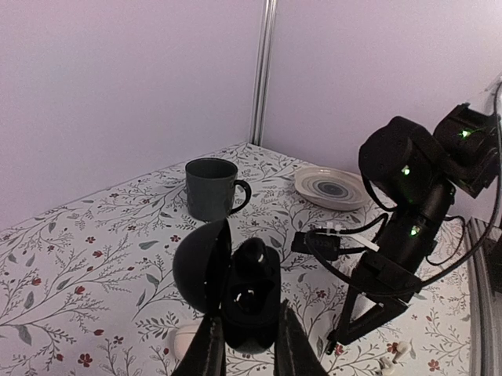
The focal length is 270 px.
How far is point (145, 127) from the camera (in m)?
0.557
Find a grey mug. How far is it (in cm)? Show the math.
Position in the image: (209, 183)
Opposite edges: (187, 190), (250, 187)
Span in the image = √((250 - 187)² + (190 - 187)²) = 63 px
Actual span ≈ 10.7 cm
Distance = focal length × actual span / span in the image = 270 × 10.7 / 63 = 45.9 cm
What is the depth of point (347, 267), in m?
0.381
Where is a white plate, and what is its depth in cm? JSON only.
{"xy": [335, 189], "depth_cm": 60.6}
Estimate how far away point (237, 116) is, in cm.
80.8
